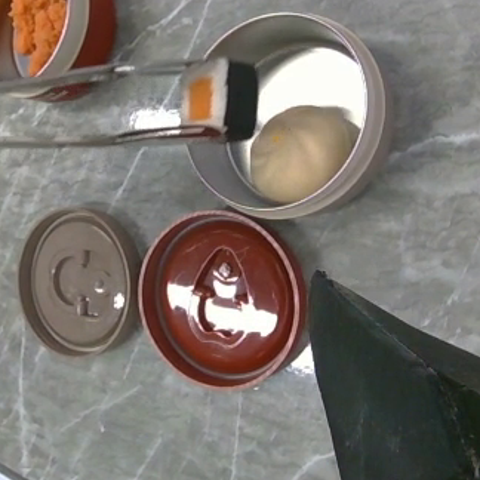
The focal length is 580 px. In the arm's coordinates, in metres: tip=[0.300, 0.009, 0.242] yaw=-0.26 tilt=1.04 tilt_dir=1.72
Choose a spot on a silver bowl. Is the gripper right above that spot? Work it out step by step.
Silver bowl: pixel (311, 62)
Spot straight below the gripper: (376, 260)
Gap right in the image ≈ -0.033 m
Gap up in the image ≈ 0.120 m
Image right, in the arm's axes = (cos(yaw), sin(yaw)) = (cos(-0.26), sin(-0.26)) = (0.966, -0.257)
Image up, in the arm's axes = (-sin(yaw), cos(yaw)) = (0.257, 0.966)
Move = gap right × image right + gap up × image up = -0.033 × (0.966, -0.257) + 0.120 × (0.257, 0.966) = (-0.001, 0.124) m
Target = tip + move = (0.300, 0.009) + (-0.001, 0.124) = (0.299, 0.133) m
Length of the move = √((-0.001)² + 0.124²) = 0.124 m
Lined up (within 0.02 m)? 0.124 ≥ 0.02, so no
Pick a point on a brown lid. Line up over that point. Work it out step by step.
Brown lid: pixel (80, 257)
Spot straight below the gripper: (376, 260)
Gap right in the image ≈ -0.221 m
Gap up in the image ≈ -0.002 m
Image right, in the arm's axes = (cos(yaw), sin(yaw)) = (cos(-0.26), sin(-0.26)) = (0.966, -0.257)
Image up, in the arm's axes = (-sin(yaw), cos(yaw)) = (0.257, 0.966)
Move = gap right × image right + gap up × image up = -0.221 × (0.966, -0.257) + (-0.002) × (0.257, 0.966) = (-0.214, 0.055) m
Target = tip + move = (0.300, 0.009) + (-0.214, 0.055) = (0.086, 0.064) m
Length of the move = √((-0.214)² + 0.055²) = 0.221 m
Lined up to begin with (within 0.02 m)? 0.221 ≥ 0.02, so no
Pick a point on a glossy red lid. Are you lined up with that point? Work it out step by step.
Glossy red lid: pixel (222, 286)
Spot straight below the gripper: (376, 260)
Gap right in the image ≈ -0.098 m
Gap up in the image ≈ -0.019 m
Image right, in the arm's axes = (cos(yaw), sin(yaw)) = (cos(-0.26), sin(-0.26)) = (0.966, -0.257)
Image up, in the arm's axes = (-sin(yaw), cos(yaw)) = (0.257, 0.966)
Move = gap right × image right + gap up × image up = -0.098 × (0.966, -0.257) + (-0.019) × (0.257, 0.966) = (-0.100, 0.007) m
Target = tip + move = (0.300, 0.009) + (-0.100, 0.007) = (0.200, 0.016) m
Length of the move = √((-0.100)² + 0.007²) = 0.100 m
Lined up (within 0.02 m)? 0.100 ≥ 0.02, so no
